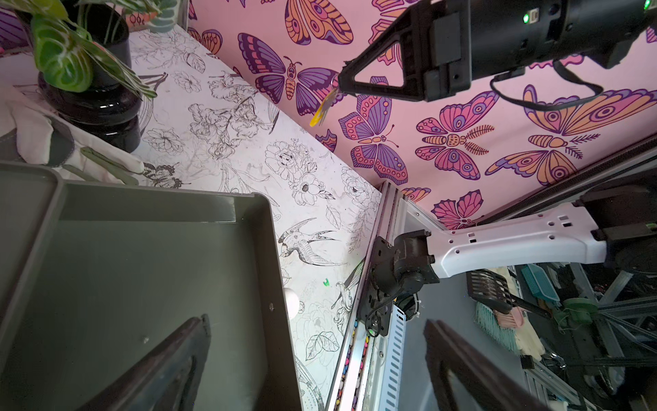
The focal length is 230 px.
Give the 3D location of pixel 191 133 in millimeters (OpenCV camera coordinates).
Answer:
(-253, -127, 459)

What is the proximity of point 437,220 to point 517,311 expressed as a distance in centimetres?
31.0

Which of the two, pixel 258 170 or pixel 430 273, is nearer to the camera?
pixel 430 273

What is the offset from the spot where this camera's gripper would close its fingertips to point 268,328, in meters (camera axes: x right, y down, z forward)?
(-0.047, 0.063, 0.124)

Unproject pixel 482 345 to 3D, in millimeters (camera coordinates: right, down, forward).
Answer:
(404, 330, 564)

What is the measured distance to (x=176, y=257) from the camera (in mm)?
215

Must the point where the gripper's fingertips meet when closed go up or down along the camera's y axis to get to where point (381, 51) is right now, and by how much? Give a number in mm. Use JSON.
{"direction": "up", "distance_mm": 170}

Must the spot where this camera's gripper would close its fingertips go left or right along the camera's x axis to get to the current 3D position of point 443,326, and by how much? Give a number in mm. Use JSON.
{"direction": "right", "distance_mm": 50}

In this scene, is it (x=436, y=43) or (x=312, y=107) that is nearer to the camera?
(x=436, y=43)

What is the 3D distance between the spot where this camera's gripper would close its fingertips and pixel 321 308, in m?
0.35

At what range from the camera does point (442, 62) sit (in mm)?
160

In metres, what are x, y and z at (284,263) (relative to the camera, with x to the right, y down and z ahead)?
(-0.061, 0.106, 0.424)

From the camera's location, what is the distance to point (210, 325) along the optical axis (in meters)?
0.20

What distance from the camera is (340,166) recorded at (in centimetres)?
64.3

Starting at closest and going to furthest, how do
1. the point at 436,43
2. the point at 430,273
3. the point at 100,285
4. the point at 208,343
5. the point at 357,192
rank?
the point at 208,343 → the point at 436,43 → the point at 100,285 → the point at 430,273 → the point at 357,192

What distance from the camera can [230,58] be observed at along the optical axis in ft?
2.17

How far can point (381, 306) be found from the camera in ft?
1.51

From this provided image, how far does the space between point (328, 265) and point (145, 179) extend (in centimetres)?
35.1

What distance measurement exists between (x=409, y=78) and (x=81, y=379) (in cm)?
31.4

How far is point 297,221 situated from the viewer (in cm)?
48.3

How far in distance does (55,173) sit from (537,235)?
0.50 m

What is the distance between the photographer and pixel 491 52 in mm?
158

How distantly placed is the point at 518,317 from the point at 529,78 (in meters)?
0.58

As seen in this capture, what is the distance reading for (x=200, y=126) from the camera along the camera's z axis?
1.573 ft

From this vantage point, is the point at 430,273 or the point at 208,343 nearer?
the point at 208,343

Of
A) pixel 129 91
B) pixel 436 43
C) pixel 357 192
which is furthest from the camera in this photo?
pixel 357 192

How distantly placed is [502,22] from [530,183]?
59.5 cm
